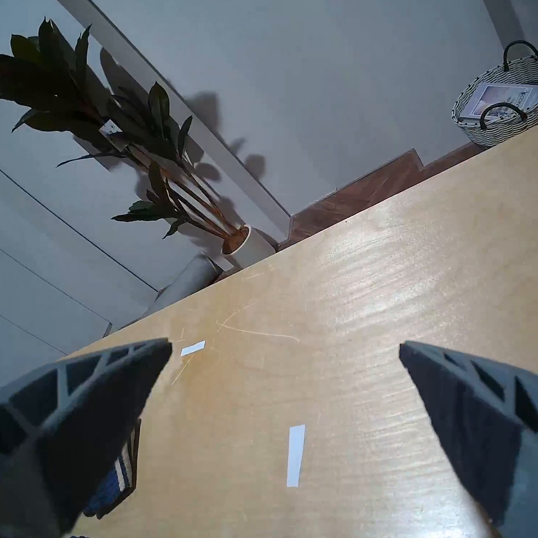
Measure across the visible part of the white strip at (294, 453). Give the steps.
Real size ~ 4.3 cm
Edges: (291, 487), (297, 425)
Size in pixels = sqrt((297 - 291)**2 + (487 - 425)**2) = 62 px
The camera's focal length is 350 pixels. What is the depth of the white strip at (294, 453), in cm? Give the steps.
Distance from the camera = focal length * real size / size in pixels = 350 * 4.3 / 62 = 24.3 cm
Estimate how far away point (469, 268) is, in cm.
25.5
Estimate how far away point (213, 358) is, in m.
0.388
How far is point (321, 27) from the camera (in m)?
1.412
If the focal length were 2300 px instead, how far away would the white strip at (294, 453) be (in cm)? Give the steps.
Distance from the camera = focal length * real size / size in pixels = 2300 * 4.3 / 62 = 159.5 cm
